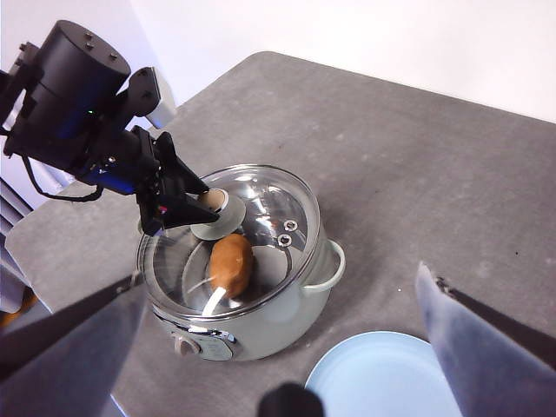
- If the gripper and the potato were listed in the camera's left-to-right order, would the potato come first?
= yes
- Should a person facing the camera turn right to look at the plate at (x=377, y=373)?
= no
- When the gripper slides sideways to push the potato, which side of the gripper trails, left or right, from the camera's view?
= right
